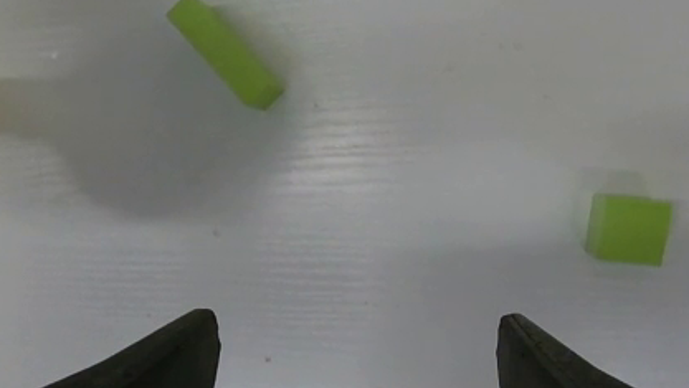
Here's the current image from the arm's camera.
For the lime-green block near <194, 18> to stay on its side of the gripper but get farther away, must it move left or right in the camera's view?
Answer:
left
If only the lime-green block near <194, 18> can be moved, which way, right or left, should it go in the camera image to line up with the gripper?
Answer:
right
